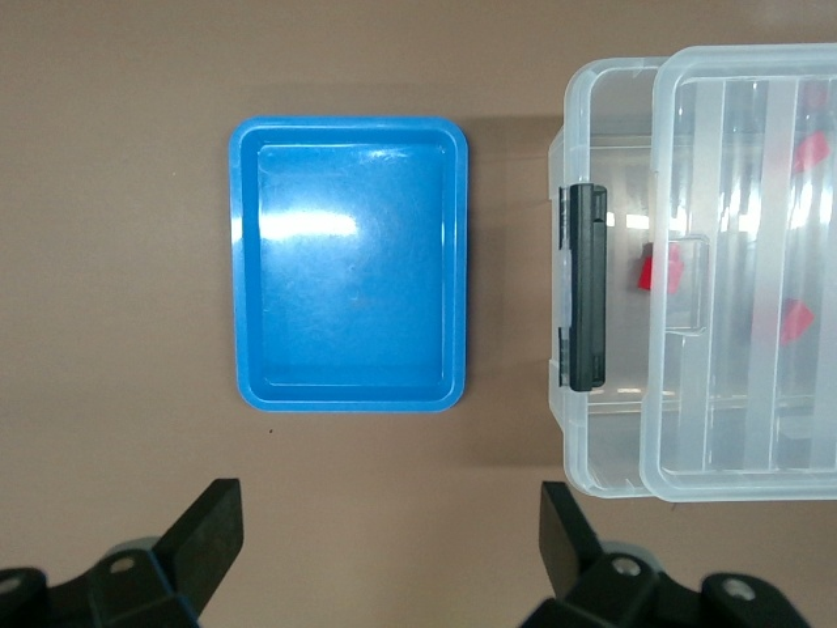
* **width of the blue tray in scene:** 26.3 centimetres
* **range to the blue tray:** 59.3 centimetres
